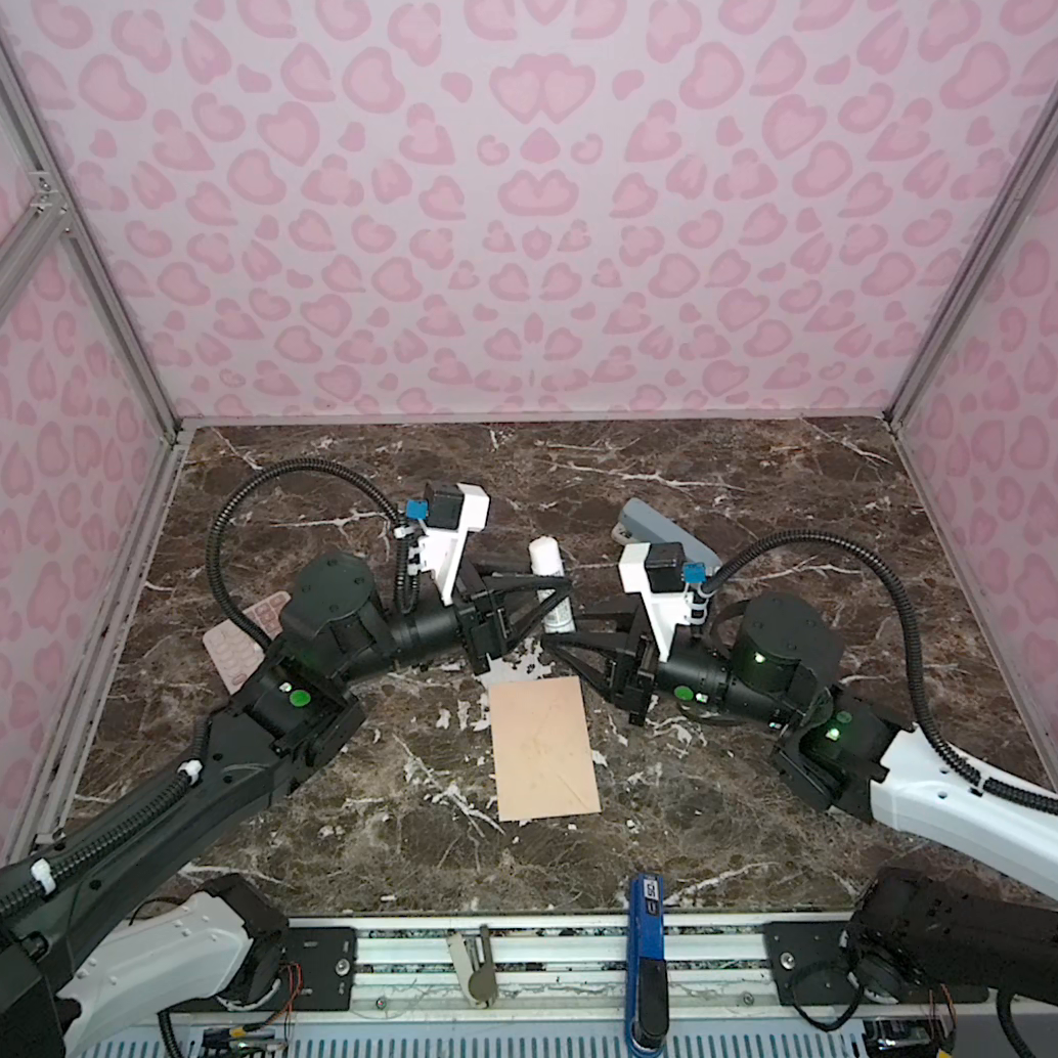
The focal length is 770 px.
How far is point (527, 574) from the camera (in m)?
0.646
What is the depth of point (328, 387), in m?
1.227
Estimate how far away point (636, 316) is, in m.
1.125
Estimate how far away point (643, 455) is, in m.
1.186
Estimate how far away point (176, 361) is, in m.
1.184
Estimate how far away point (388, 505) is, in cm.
59.3
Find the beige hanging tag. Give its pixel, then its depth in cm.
(476, 972), 72.6 cm
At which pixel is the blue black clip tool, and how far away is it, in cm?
(648, 1009), 70.9 cm
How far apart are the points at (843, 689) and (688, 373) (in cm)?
69.3
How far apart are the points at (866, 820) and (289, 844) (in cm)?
58.0
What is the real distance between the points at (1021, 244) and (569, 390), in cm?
63.1
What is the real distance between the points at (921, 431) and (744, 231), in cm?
47.7
